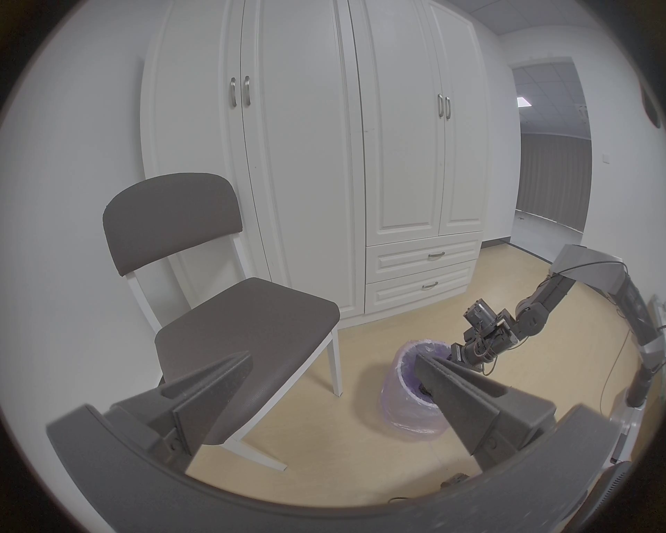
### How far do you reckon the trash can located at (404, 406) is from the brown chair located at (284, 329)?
37.4 centimetres

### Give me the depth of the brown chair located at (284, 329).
35.9 centimetres.

